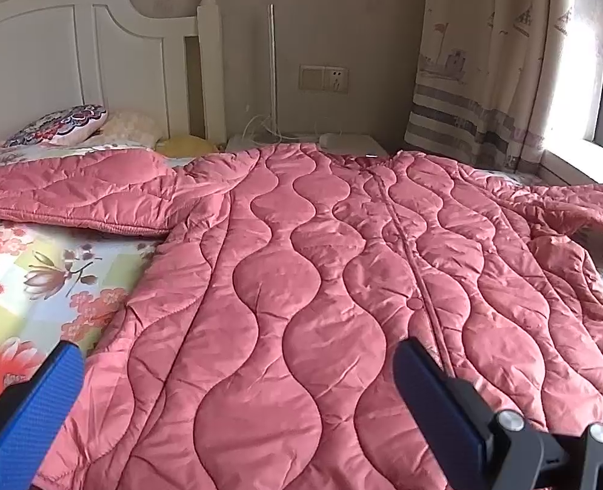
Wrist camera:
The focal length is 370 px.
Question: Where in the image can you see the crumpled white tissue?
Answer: I can't find the crumpled white tissue in this picture.

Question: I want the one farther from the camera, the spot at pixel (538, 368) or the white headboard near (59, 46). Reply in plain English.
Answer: The white headboard near (59, 46), by depth.

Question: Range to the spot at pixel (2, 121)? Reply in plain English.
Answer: Its depth is about 1115 mm.

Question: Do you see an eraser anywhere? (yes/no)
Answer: No.

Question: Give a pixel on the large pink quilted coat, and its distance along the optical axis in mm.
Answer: (331, 301), 300 mm

